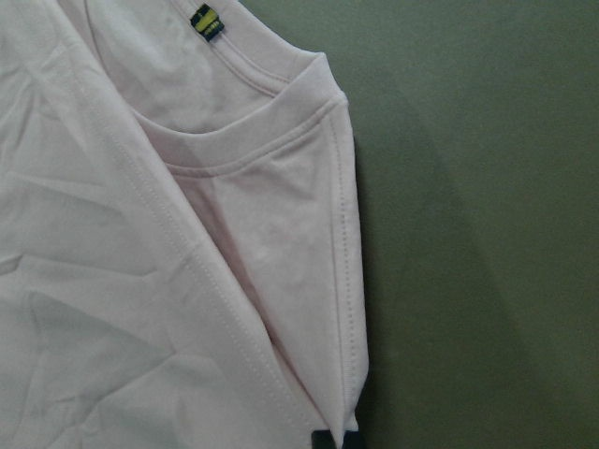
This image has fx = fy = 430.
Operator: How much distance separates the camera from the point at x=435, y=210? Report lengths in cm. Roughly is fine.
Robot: Roughly 19 centimetres.
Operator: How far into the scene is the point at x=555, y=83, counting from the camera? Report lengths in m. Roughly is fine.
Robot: I'd say 0.18 metres.
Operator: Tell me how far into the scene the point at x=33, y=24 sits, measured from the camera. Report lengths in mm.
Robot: Estimated at 225 millimetres.
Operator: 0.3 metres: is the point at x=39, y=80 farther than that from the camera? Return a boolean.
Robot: false
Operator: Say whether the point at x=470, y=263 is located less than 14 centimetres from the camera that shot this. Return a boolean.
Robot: false
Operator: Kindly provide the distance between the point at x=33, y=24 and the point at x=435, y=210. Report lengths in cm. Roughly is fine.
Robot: About 22 centimetres apart.
